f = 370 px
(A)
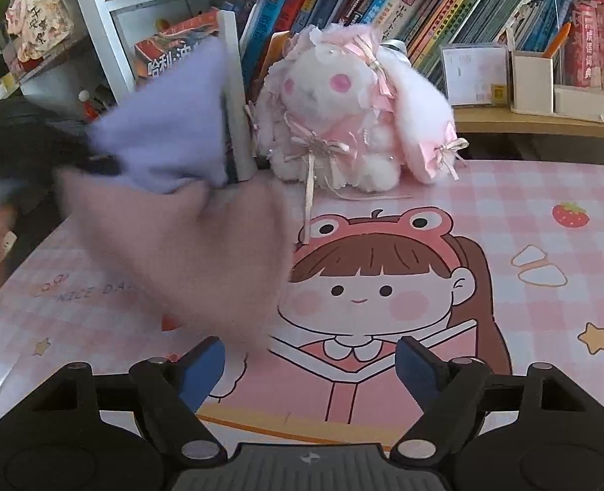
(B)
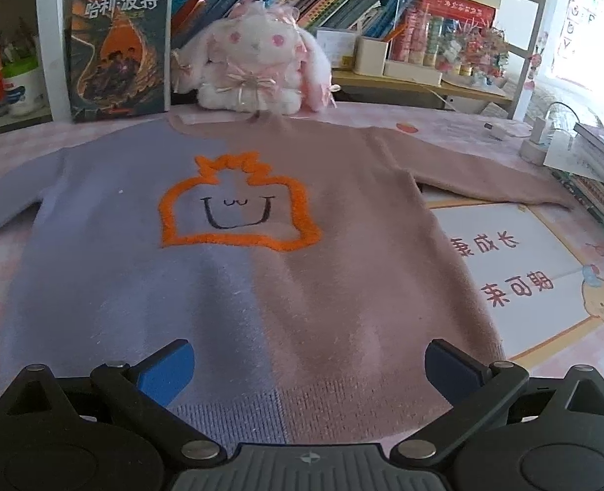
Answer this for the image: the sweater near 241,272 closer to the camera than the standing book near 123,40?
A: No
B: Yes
B
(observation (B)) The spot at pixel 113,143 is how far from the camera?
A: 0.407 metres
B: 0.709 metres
A
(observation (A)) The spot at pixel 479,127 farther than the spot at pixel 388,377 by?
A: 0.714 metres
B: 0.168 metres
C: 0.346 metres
B
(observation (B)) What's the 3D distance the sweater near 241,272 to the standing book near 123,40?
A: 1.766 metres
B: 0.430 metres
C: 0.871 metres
B
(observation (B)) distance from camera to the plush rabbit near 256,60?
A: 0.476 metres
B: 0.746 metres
A
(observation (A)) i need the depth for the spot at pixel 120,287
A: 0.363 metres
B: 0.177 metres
A
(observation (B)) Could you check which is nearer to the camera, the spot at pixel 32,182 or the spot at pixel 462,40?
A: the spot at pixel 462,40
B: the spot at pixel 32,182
B
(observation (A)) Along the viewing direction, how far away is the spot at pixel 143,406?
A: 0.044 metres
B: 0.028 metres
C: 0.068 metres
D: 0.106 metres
C
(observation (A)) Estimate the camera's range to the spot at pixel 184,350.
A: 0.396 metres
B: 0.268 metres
B
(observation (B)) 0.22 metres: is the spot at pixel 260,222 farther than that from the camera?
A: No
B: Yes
B
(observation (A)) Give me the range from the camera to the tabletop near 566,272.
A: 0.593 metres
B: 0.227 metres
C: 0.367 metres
B
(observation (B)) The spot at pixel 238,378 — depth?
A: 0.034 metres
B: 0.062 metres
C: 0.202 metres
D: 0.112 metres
C
